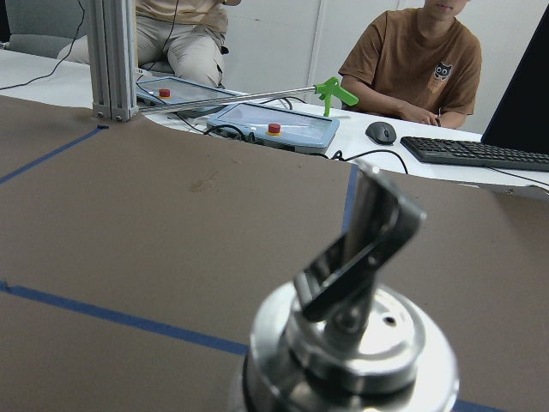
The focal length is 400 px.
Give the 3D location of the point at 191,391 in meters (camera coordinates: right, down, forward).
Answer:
(-0.055, 0.123, 0.261)

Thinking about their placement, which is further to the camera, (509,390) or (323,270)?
(509,390)

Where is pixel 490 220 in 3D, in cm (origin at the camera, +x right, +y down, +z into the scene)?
(28.3, 2.0, 52.3)

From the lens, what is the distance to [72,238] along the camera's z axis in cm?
38.5

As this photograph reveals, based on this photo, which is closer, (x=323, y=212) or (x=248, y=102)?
(x=323, y=212)

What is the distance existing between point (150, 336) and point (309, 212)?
248mm

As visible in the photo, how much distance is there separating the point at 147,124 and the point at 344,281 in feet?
2.033

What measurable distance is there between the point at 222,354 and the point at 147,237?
16.2 centimetres

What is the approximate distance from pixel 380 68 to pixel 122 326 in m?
1.529

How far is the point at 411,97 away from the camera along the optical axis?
5.246 ft

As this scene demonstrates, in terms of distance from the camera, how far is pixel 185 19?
1600 millimetres

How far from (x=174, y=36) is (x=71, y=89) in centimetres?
60.9

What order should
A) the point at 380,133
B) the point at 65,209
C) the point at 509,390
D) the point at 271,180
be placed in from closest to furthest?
1. the point at 509,390
2. the point at 65,209
3. the point at 271,180
4. the point at 380,133

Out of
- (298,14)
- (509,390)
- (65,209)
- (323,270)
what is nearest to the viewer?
(323,270)

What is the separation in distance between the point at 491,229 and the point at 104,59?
59.9 centimetres

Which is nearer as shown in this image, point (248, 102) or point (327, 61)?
point (248, 102)

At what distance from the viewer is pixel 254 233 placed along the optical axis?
0.429 metres

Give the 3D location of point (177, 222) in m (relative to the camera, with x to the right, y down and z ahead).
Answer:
(-0.106, 0.020, 0.429)

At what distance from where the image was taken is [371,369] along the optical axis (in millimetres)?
105

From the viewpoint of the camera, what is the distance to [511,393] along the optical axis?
0.290m

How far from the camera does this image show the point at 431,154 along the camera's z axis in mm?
961

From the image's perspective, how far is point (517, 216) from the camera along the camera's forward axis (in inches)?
21.29

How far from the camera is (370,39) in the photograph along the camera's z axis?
1572mm
